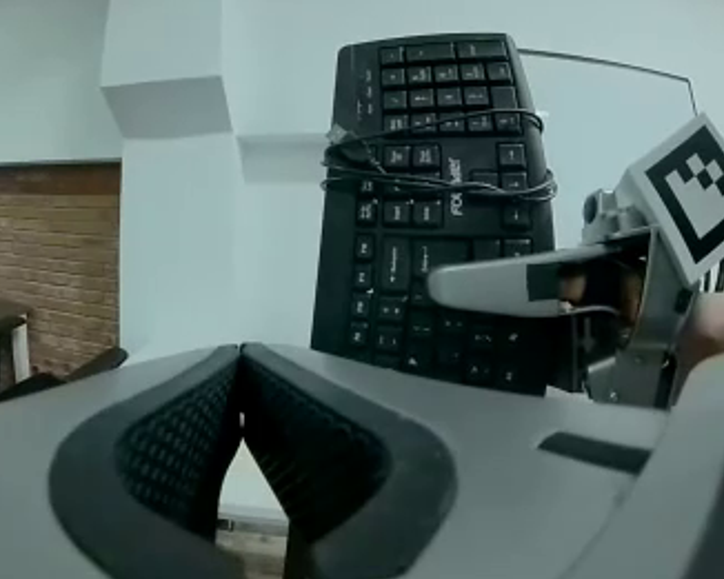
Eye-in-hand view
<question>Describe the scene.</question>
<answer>A black keyboard with its cable wrapped around it stands out against pale surfaces, with a gripper's dark-padded fingers in the foreground. At the right, a grey mechanical part with a black-and-white square marker reaches across the keyboard. A brick wall is visible at the left.</answer>
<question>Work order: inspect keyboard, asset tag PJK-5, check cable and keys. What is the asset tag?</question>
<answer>The asset tag is PJK-5.</answer>
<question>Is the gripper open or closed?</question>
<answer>Closed, tips together</answer>
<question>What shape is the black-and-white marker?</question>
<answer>The marker is square.</answer>
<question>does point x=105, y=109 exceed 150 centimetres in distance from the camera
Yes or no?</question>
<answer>no</answer>
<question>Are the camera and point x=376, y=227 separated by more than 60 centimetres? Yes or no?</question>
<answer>no</answer>
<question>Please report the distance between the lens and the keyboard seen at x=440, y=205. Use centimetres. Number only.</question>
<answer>22.2</answer>
